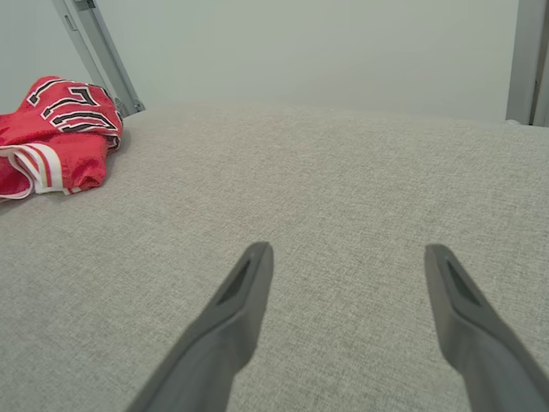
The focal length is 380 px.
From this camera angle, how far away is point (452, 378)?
0.147 m

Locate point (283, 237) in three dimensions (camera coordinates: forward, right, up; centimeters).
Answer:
(25.1, 0.7, -2.0)

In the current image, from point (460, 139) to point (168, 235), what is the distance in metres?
0.249

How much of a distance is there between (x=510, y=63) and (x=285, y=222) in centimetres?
49.8

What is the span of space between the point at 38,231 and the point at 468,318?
14.15 inches

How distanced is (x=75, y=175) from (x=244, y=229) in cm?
19.7

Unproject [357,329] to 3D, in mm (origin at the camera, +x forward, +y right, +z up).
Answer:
(180, 40, -59)

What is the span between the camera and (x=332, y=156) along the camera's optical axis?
1.068 feet

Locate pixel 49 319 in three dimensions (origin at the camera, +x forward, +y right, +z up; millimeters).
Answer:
(254, -137, -70)

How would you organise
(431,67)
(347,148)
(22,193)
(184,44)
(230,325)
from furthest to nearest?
(184,44), (431,67), (22,193), (347,148), (230,325)

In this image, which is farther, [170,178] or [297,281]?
[170,178]

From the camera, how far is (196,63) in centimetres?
95.1

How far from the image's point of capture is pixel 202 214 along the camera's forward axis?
298mm

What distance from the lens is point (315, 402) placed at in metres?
0.159

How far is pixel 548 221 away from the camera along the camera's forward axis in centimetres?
20.1

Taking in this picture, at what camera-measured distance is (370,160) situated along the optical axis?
0.999 feet

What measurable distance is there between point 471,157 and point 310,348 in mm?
197

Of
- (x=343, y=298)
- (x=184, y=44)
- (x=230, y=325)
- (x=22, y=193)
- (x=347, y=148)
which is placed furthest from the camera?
(x=184, y=44)

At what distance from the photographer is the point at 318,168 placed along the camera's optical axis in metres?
0.314

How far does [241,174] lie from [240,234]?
83 millimetres

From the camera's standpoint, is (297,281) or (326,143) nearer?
(297,281)

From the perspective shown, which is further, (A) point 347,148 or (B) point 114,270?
(A) point 347,148

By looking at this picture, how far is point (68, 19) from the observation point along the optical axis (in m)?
1.037
